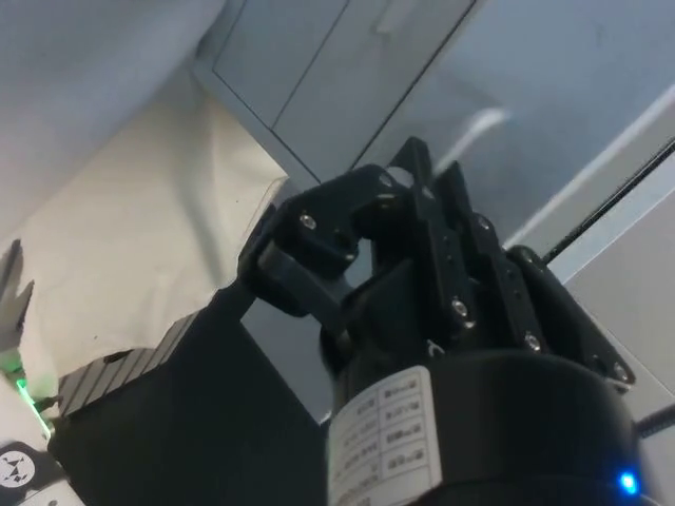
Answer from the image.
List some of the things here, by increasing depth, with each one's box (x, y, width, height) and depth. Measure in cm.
grey cabinet: [273, 0, 199, 180], 45.9 cm
grey cabinet: [214, 0, 133, 126], 50.9 cm
cream cloth: [17, 93, 269, 304], 72.8 cm
black panel: [51, 288, 274, 218], 115.9 cm

